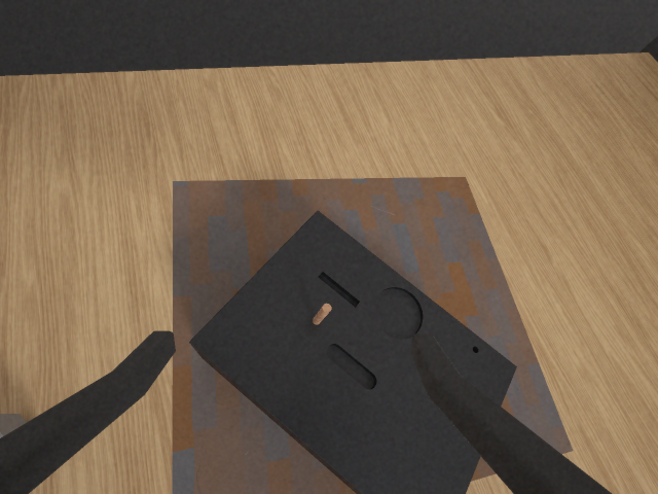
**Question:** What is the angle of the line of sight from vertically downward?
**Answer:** 28°

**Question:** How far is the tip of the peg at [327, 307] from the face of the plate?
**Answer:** 2.9 cm

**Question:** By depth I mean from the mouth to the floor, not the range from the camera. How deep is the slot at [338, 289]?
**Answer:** 0.5 cm

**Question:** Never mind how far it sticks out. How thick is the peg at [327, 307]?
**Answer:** 0.5 cm

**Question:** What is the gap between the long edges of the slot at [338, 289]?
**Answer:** 0.5 cm

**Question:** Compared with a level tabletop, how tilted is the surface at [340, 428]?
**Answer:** 0°

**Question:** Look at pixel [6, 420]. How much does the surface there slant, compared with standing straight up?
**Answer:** 0°

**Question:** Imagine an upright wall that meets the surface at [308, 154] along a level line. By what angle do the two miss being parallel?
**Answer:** 90°

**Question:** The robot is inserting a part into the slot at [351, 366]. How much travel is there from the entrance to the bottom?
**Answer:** 0.5 cm

